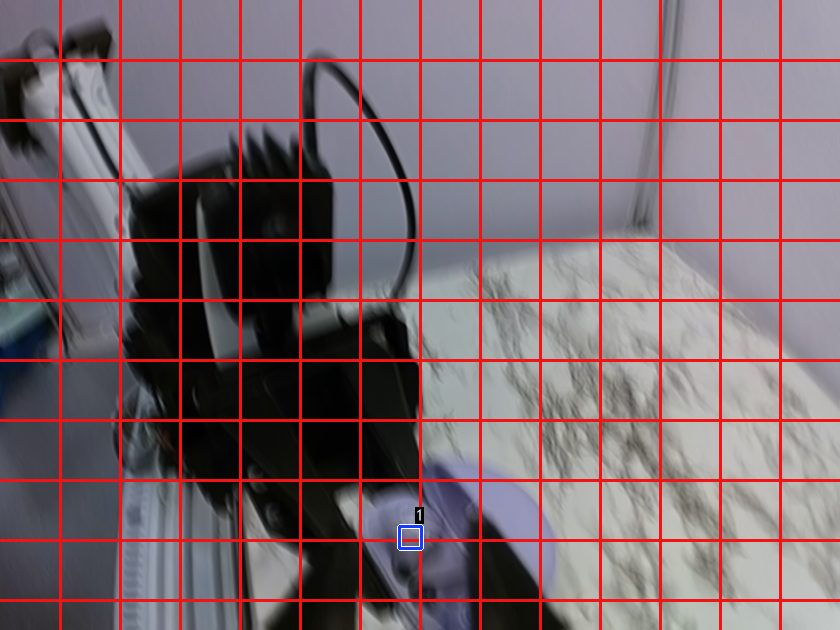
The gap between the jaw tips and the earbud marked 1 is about 0.5 cm.
